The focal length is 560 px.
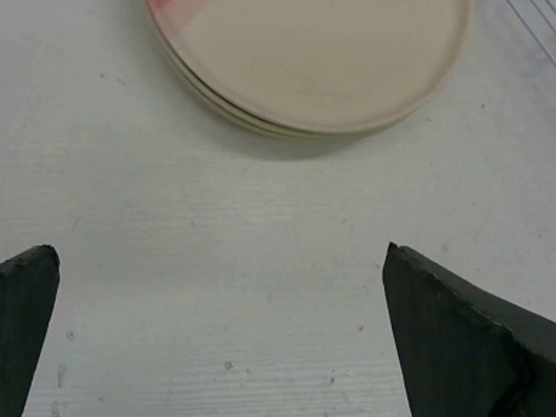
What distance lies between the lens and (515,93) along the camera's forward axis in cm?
40.1

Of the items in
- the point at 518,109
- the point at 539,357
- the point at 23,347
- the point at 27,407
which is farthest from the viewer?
the point at 518,109

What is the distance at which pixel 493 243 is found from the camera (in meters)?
0.382

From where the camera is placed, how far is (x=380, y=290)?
35.8cm

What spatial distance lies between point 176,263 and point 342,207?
0.110 metres

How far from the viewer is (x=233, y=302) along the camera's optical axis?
0.334m

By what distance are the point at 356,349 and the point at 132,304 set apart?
0.458 feet

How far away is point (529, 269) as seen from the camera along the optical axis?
38.7 cm

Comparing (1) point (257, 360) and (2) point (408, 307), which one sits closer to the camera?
(2) point (408, 307)

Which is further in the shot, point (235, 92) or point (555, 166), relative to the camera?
point (555, 166)

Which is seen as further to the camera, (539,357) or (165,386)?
(165,386)

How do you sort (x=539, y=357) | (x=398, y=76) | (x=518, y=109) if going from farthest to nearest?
(x=518, y=109)
(x=398, y=76)
(x=539, y=357)

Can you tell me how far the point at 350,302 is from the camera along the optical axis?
352 mm

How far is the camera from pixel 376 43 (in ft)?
1.097

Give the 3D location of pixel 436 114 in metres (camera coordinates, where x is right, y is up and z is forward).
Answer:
(0.107, 0.064, 0.383)

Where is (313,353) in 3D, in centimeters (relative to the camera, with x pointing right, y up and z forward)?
(2.1, -8.8, 34.3)

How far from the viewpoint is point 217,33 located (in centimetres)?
30.6

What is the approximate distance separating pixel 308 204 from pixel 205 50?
114mm

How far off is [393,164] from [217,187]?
11.8 cm

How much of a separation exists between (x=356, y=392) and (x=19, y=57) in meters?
0.286

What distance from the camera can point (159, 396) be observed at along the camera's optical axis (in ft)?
1.041

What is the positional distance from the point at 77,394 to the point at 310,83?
219 millimetres

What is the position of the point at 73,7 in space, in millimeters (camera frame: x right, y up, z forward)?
(-125, 123, 329)
